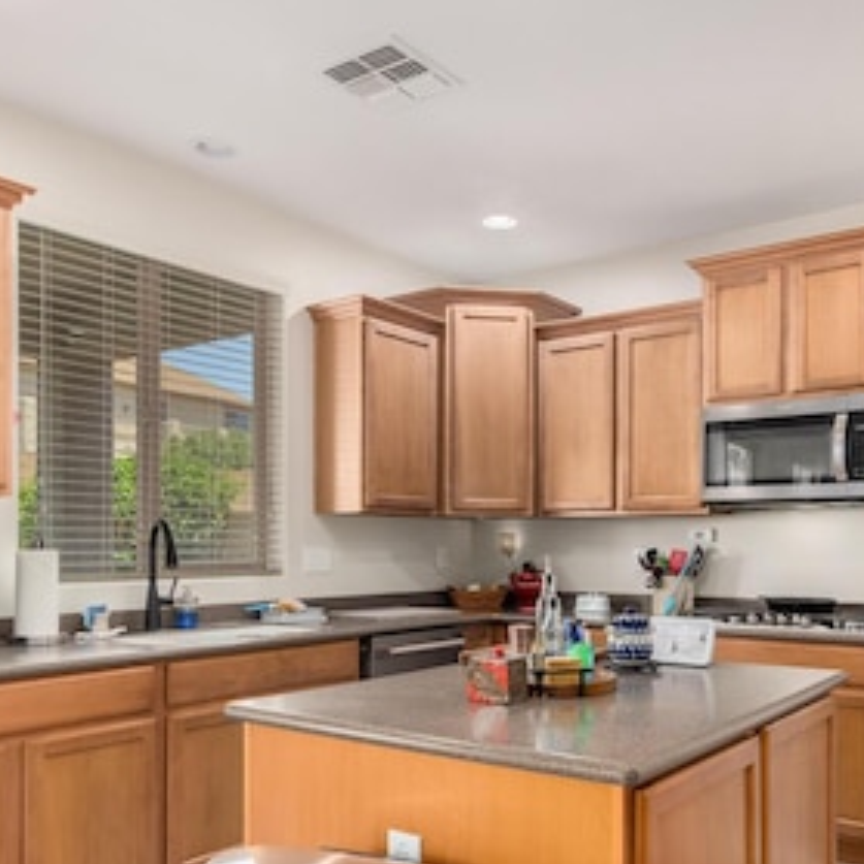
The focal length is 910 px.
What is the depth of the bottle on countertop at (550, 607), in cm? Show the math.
Edge pixels: (549, 558), (551, 655)
Actual size ≈ 23.8 cm
Apparent size = √((551 − 549)² + (655 − 558)²) = 97 px
Depth = focal length × actual size / apparent size = 910 × 23.8 / 97 = 223.3 cm
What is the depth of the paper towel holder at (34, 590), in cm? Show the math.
Edge pixels: (36, 548), (35, 643)
Actual size ≈ 34.2 cm
Apparent size = √((36 − 35)² + (643 − 548)²) = 95 px
Depth = focal length × actual size / apparent size = 910 × 34.2 / 95 = 327.6 cm
